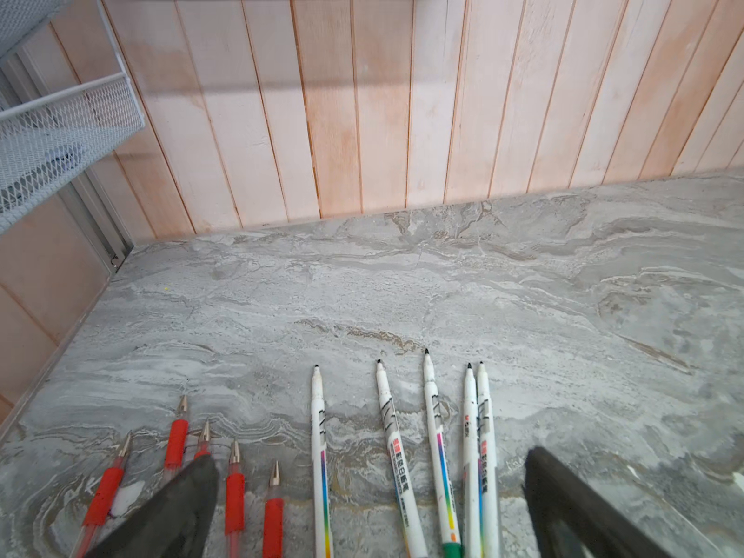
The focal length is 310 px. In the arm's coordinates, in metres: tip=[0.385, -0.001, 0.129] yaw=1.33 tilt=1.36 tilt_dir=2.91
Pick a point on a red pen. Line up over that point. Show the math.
Red pen: at (98, 508)
Going straight down, the gripper lands: below the image
Error right in the image ≈ -0.173 m
Error up in the image ≈ 0.032 m
Image right, in the arm's axes = (cos(yaw), sin(yaw)) = (cos(1.33), sin(1.33)) = (0.238, 0.971)
Image up, in the arm's axes = (-sin(yaw), cos(yaw)) = (-0.971, 0.238)
Move = error right * image right + error up * image up = -0.173 * (0.238, 0.971) + 0.032 * (-0.971, 0.238) = (-0.072, -0.160) m
Goal = tip + move = (0.385, -0.001) + (-0.072, -0.160) = (0.313, -0.161) m
Length of the move = sqrt((-0.072)^2 + (-0.160)^2) = 0.175 m
Lined up already (within 0.02 m)? 0.175 >= 0.02, so no
